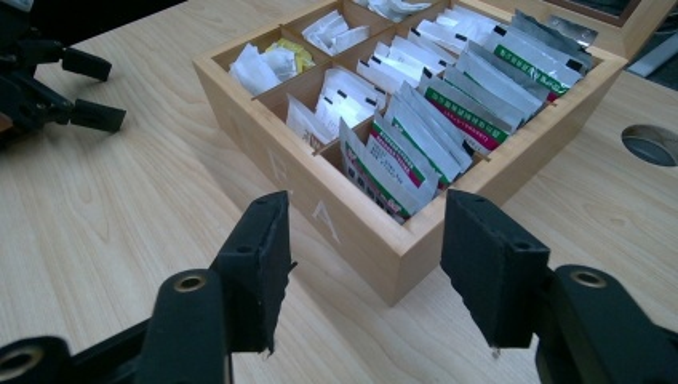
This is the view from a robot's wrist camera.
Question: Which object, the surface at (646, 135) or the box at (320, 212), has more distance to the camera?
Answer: The surface at (646, 135).

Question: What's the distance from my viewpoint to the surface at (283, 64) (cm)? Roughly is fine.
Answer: ~28 cm.

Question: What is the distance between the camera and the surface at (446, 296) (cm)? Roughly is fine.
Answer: ~23 cm.

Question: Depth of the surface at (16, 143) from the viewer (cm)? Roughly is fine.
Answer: ~34 cm.

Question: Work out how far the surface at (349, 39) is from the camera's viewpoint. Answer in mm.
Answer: ~296 mm.

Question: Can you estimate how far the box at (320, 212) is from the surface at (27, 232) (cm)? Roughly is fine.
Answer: ~24 cm.

